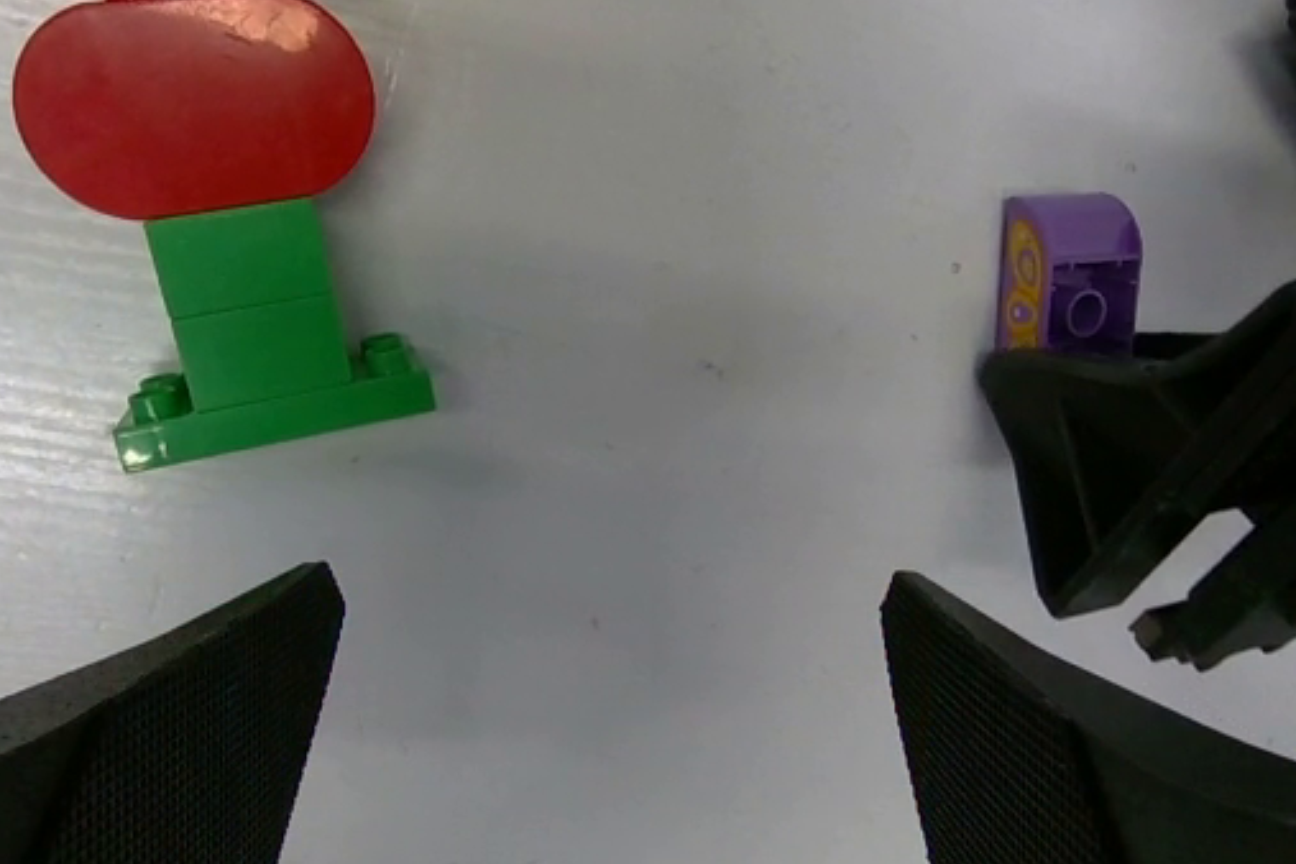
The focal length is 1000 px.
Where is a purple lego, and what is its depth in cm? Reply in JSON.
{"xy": [1072, 249], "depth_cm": 26.6}
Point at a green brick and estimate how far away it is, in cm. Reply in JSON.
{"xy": [259, 254], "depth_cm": 19.7}
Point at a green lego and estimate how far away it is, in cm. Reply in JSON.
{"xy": [272, 377], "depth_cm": 20.3}
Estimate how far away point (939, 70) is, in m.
0.264
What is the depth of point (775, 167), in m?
0.257
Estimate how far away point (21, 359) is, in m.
0.216
